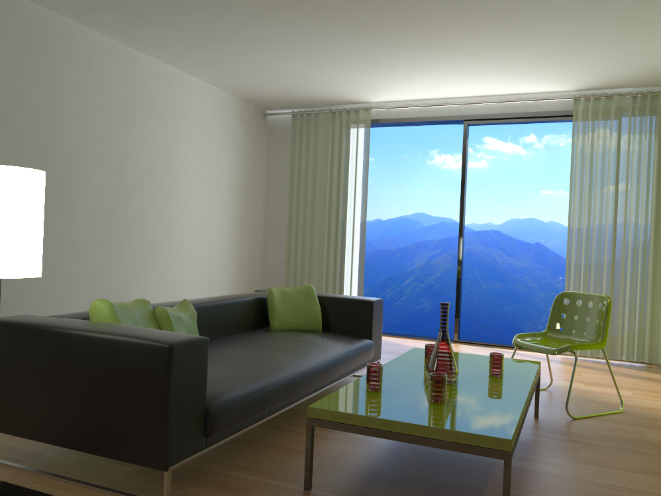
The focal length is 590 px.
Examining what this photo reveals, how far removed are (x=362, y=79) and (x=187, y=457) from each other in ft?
14.2

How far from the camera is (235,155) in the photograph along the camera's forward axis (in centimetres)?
664

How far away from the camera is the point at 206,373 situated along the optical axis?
2.39 m

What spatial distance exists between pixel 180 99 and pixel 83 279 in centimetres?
204

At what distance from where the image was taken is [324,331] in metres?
4.35

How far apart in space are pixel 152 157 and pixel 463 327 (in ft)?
28.5

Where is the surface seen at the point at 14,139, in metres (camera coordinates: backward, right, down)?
(-4.07, -2.19, -0.75)

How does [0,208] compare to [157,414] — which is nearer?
[0,208]

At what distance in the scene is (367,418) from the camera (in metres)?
2.31

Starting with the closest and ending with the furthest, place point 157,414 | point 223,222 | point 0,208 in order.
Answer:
point 0,208 → point 157,414 → point 223,222

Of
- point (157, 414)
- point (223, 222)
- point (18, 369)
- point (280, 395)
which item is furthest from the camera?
point (223, 222)

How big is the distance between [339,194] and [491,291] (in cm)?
654

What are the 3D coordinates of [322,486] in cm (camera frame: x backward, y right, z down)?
(-246, -3, 100)

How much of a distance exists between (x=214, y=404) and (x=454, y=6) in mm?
2995

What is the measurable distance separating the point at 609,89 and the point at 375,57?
7.87 ft

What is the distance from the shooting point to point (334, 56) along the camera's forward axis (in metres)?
5.06

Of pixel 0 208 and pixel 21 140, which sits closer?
pixel 0 208

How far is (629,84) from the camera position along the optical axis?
217 inches

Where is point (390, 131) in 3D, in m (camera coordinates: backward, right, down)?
(-12.58, 1.28, -2.50)

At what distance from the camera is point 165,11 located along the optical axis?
4.21 meters

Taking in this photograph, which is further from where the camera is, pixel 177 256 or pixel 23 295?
pixel 177 256

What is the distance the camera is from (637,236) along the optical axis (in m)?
5.62

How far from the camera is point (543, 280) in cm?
1188
